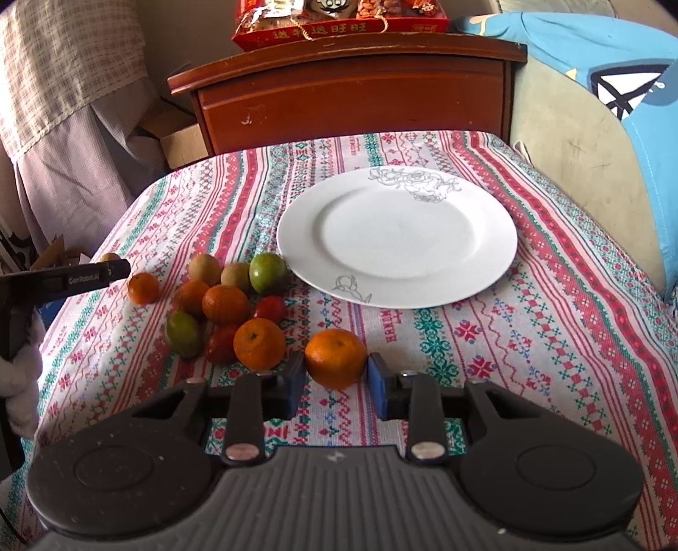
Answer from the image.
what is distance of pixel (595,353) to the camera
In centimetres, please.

Roughly 15.2cm.

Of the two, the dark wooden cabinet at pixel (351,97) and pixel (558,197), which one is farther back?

The more distant is the dark wooden cabinet at pixel (351,97).

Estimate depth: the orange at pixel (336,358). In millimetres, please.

About 134mm from the camera.

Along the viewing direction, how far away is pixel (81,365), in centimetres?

Pixel (81,365) sits about 19.9cm away.

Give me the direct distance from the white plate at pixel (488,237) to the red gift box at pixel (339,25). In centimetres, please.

Just about 49.5cm.

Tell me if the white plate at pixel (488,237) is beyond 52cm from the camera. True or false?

false

